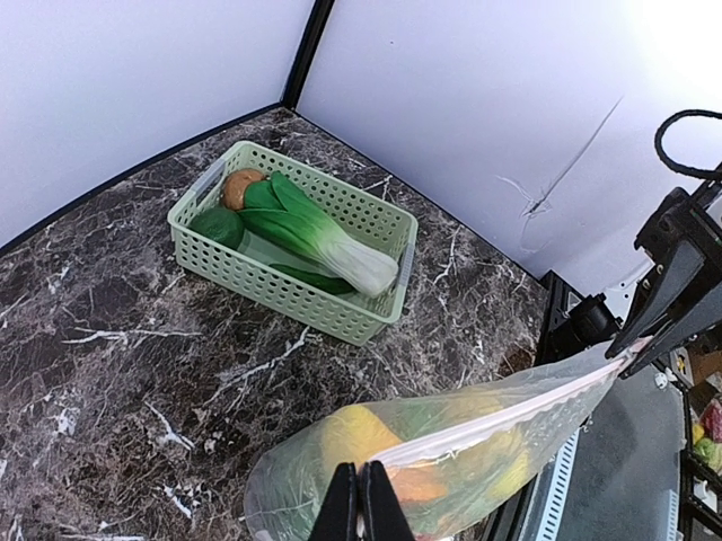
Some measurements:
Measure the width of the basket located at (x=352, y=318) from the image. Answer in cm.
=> 29.6
